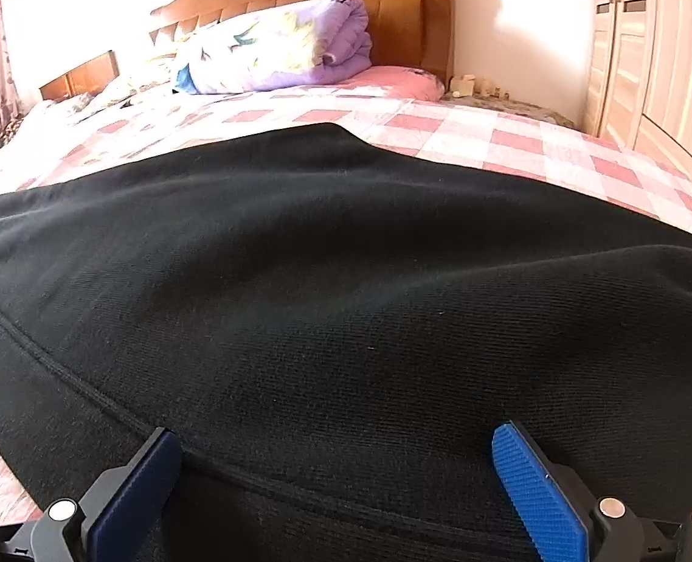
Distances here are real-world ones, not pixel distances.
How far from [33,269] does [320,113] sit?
0.36m

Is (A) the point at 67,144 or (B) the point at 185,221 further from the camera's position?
(A) the point at 67,144

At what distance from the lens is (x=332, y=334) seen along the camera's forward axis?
0.13 meters

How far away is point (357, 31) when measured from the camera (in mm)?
1173

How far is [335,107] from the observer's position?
1.493ft

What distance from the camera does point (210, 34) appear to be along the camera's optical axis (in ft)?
3.67

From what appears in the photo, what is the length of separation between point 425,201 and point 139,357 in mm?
154

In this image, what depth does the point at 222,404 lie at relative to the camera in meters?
0.12

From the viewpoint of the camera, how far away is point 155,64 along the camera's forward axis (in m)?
1.33

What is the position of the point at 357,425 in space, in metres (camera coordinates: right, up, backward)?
(0.004, -0.045, -0.111)

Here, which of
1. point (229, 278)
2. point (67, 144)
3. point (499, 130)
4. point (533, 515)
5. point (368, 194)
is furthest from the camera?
point (67, 144)

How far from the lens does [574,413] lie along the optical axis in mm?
104

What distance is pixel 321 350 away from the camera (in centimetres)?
13.0

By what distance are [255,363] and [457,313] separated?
75 mm

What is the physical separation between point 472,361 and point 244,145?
0.23 metres

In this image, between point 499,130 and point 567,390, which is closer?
point 567,390

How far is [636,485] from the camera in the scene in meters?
0.08

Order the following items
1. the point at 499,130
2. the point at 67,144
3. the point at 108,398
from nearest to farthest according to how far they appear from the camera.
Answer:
the point at 108,398
the point at 499,130
the point at 67,144

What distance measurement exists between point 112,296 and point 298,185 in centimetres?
12.0

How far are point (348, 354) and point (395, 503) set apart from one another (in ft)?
0.17

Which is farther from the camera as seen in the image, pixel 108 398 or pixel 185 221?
pixel 185 221

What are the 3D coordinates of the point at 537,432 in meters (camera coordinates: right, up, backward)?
(0.062, -0.046, -0.102)

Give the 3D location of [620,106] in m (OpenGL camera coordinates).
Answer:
(0.813, 0.556, -0.814)
